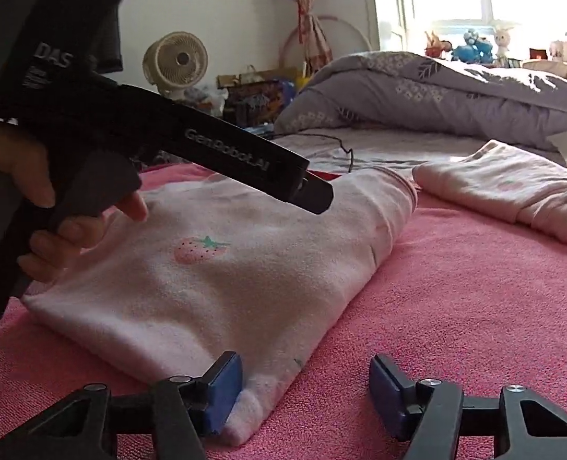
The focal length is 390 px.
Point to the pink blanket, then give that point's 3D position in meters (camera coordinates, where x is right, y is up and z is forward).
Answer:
[533, 330], at (0.131, -0.050, 0.170)

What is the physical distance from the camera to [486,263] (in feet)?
0.831

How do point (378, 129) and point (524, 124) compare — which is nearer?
point (524, 124)

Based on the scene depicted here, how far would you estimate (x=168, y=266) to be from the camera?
224mm

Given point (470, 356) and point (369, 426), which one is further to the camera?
point (470, 356)

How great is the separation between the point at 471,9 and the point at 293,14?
1.425m

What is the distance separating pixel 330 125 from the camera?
3.685 feet

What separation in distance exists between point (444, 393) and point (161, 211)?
23.9 centimetres

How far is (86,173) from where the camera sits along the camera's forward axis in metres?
0.164

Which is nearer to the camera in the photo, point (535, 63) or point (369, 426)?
point (369, 426)

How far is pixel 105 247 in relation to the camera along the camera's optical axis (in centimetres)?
25.8

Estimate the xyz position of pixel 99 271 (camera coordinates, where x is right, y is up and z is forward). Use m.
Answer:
(-0.121, -0.025, 0.237)

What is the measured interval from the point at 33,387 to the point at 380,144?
0.812 m

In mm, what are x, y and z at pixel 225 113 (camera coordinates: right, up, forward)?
(-303, 609, 1973)

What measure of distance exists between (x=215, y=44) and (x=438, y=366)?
8.135ft

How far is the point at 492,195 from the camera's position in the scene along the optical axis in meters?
0.355

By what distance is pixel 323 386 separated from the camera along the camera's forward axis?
0.508 ft

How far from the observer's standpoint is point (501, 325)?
0.586 feet
